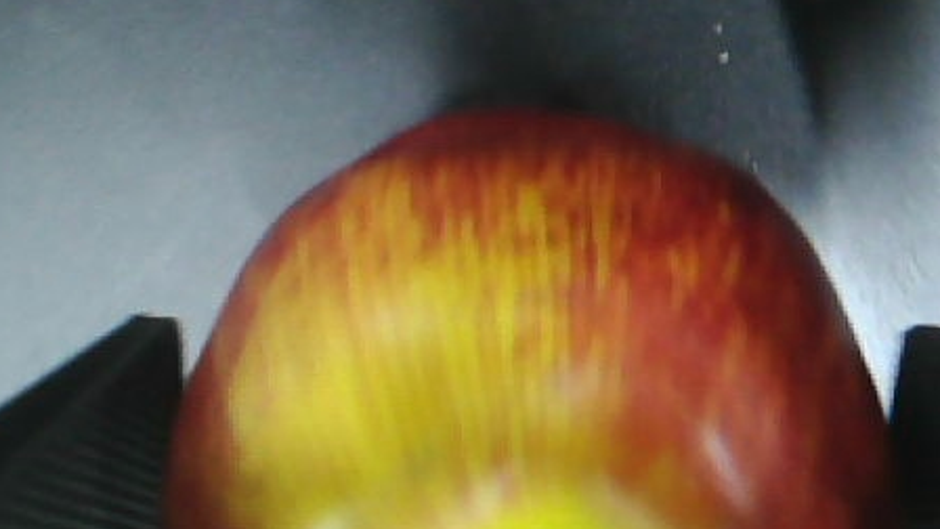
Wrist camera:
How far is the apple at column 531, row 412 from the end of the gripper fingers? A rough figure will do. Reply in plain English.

3 cm from the fingertips.

